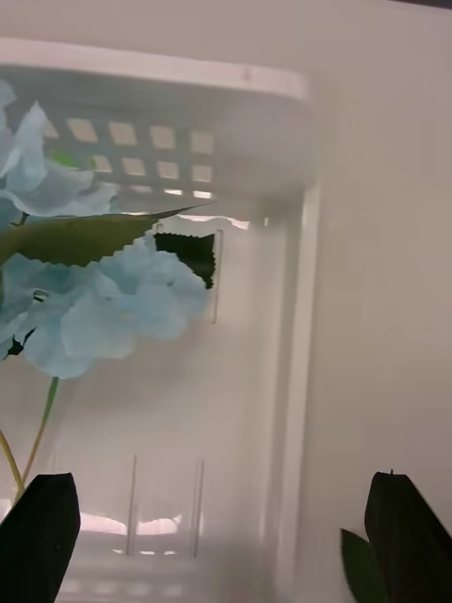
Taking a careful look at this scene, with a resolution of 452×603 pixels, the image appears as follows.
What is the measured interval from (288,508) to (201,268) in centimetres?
18.4

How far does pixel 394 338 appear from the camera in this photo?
0.304 meters

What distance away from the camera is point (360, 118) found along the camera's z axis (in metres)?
0.315

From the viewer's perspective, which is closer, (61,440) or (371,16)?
(61,440)

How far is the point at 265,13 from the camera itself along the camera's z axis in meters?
0.317

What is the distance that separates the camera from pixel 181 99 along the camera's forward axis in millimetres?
191

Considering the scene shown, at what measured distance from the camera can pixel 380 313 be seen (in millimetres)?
304

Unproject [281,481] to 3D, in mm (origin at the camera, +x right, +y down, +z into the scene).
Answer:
(42, 134, 273)

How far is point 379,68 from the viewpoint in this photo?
319 millimetres

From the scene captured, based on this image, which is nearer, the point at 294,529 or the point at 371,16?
the point at 294,529

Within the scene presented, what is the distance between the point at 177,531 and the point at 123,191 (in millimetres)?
263

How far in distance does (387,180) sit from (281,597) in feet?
1.092

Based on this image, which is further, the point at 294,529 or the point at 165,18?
the point at 165,18

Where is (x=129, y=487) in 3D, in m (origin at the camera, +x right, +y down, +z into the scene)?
(-0.071, 0.140, 0.276)

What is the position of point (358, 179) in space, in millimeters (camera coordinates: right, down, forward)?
(114, -103, 311)

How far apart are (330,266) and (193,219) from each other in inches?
4.64

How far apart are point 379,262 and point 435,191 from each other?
0.081 metres

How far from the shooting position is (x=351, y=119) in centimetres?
31.5

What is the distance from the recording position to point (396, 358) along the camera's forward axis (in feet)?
0.993

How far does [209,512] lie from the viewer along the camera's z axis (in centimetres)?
28.1

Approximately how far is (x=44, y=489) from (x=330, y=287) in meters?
0.256
